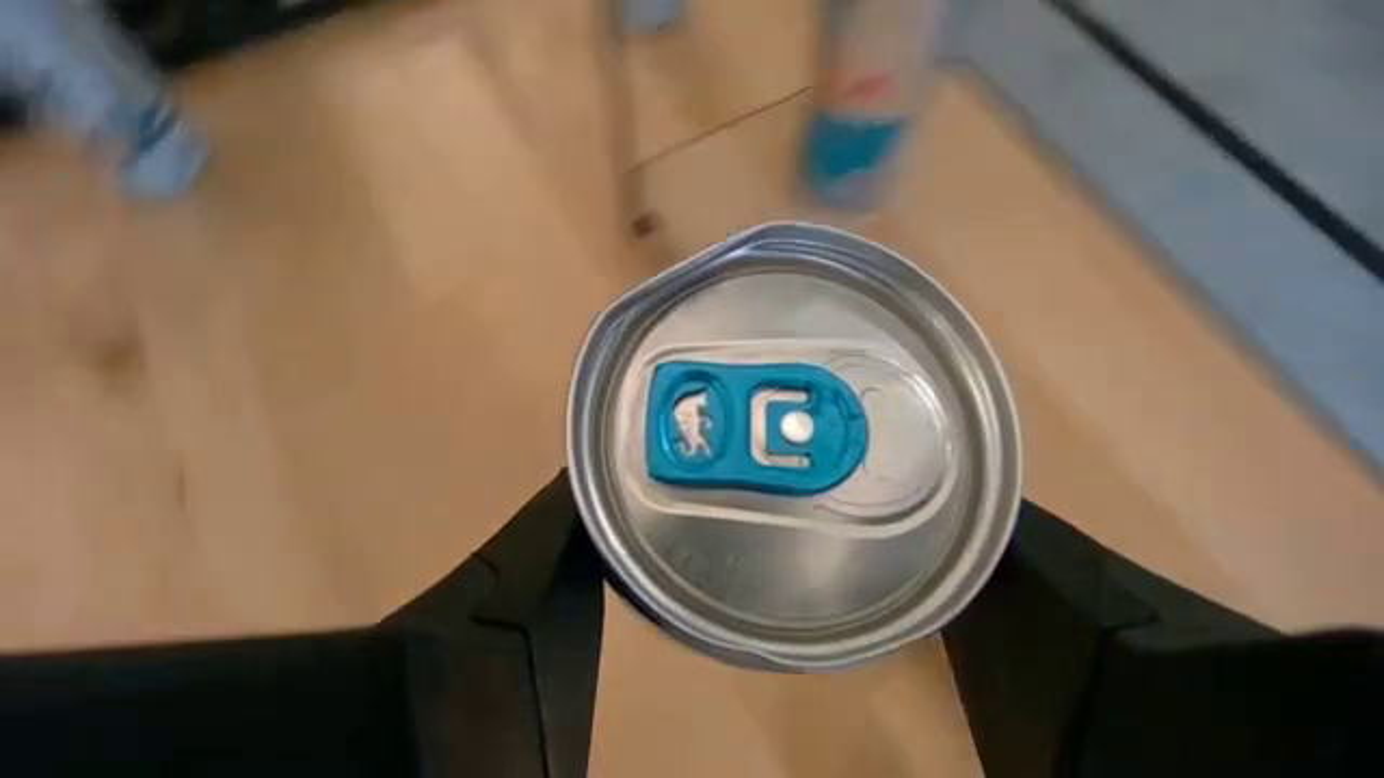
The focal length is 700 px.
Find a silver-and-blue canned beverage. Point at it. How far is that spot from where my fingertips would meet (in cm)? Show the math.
Where the fingertips would meet: at (758, 508), depth ≈ 10.9 cm
Silver-and-blue canned beverage: at (794, 467), depth ≈ 8.2 cm
Forward = object depth − fingertip depth = 8.2 − 10.9 = -2.7 cm
Right of the fingertips ≈ 0.2 cm
Down from the fingertips ≈ -0.9 cm
Total distance = √(forward² + right² + down²) = √((-2.7)² + 0.2² + (-0.9)²) = 2.9 cm
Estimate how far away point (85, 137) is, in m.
0.371
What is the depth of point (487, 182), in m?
0.419
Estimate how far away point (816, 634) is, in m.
0.078
